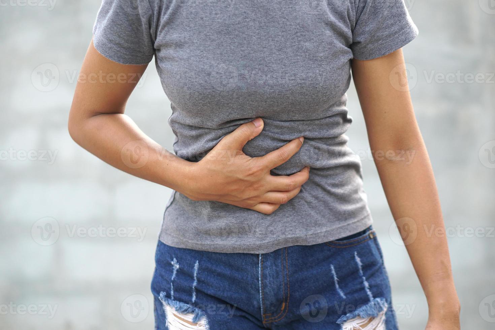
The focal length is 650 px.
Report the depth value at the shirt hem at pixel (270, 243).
37.0 in
